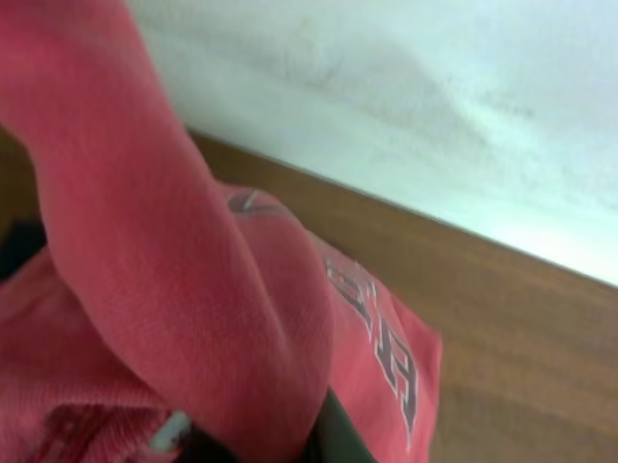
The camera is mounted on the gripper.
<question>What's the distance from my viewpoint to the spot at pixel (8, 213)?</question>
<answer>about 35.0 cm</answer>
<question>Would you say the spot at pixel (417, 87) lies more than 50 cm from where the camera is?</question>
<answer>no</answer>
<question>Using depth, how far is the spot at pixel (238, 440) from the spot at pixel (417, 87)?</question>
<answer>about 27.5 cm</answer>
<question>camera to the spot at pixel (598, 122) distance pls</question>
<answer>about 28.6 cm</answer>
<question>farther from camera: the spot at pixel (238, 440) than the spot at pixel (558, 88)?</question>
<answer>no</answer>
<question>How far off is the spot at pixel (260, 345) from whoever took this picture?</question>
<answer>about 7.8 cm</answer>
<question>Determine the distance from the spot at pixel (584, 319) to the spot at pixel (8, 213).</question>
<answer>about 55.5 cm</answer>
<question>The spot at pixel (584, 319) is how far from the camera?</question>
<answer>about 46.7 cm</answer>
